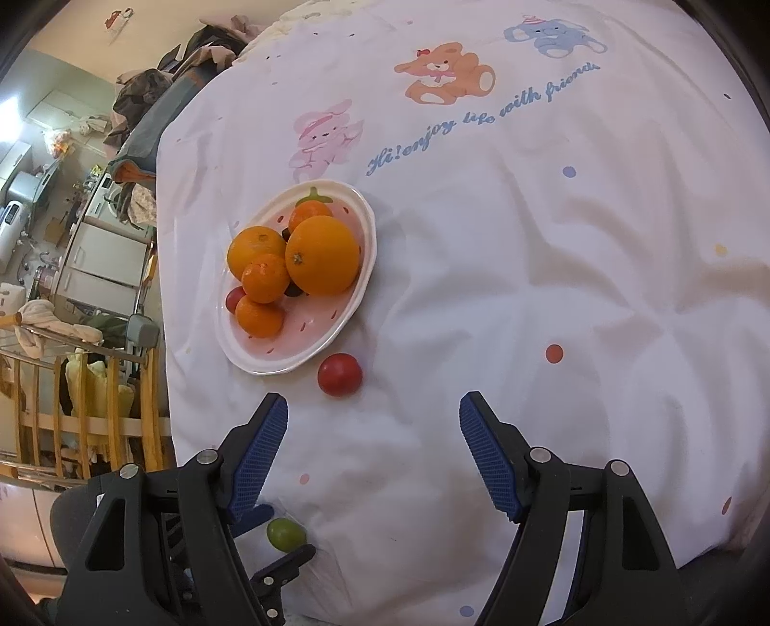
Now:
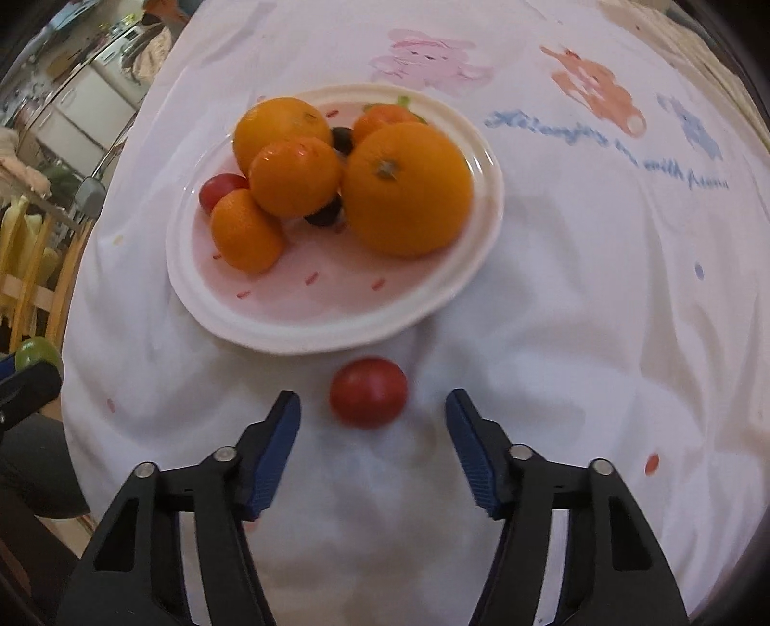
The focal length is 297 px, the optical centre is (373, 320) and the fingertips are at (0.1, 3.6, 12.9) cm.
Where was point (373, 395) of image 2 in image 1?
[338, 374]
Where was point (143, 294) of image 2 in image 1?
[216, 375]
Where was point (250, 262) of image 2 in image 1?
[265, 333]
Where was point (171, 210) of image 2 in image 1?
[213, 320]
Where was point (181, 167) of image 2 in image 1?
[208, 291]
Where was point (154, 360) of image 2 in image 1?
[234, 407]
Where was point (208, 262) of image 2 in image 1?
[246, 341]
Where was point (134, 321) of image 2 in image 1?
[215, 392]
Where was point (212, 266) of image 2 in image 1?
[249, 342]
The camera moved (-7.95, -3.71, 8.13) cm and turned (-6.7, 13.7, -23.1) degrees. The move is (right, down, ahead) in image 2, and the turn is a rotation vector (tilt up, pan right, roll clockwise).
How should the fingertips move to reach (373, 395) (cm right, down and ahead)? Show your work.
Same point in image 1: (338, 374)
Lens distortion: small
Without the rotation = (338, 374) rotated by (6.7, -13.7, 23.1) degrees = (252, 308)
Parallax in x = 252 − 373 = -121 px
Pixels from centre = 252 − 373 = -121 px
Depth = (focal length × move right − pixels from centre × move ahead) / parallax = (297 × (-7.95) − (-121) × 8.13) / (-121) = (-2361.15 − (-983.73)) / (-121) = -1377.42 / (-121) = 11.4 cm
Right of the camera = (x − centre x) × depth / focal length = (373 − 373) × 11.4 / 297 = 0.0 cm
Down from the camera = (y − centre y) × depth / focal length = (395 − 320) × 11.4 / 297 = 2.9 cm
From the fingertips = (right, down, depth) − fingertips = (0.0, 2.9, 11.4) − (0.1, 3.6, 12.9) = (-0.1, -0.7, -1.5) cm
Between the fingers? maybe
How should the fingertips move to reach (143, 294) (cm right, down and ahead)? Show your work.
Same point in image 1: (216, 375)
Lens distortion: too large to triangulate
Estimated depth ≈ 15.4 cm
Right of the camera ≈ -15.3 cm
Down from the camera ≈ -1.7 cm
From the fingertips = (right, down, depth) − fingertips = (-15.3, -1.7, 15.4) − (0.1, 3.6, 12.9) = (-15.4, -5.3, 2.5) cm
Between the fingers? no
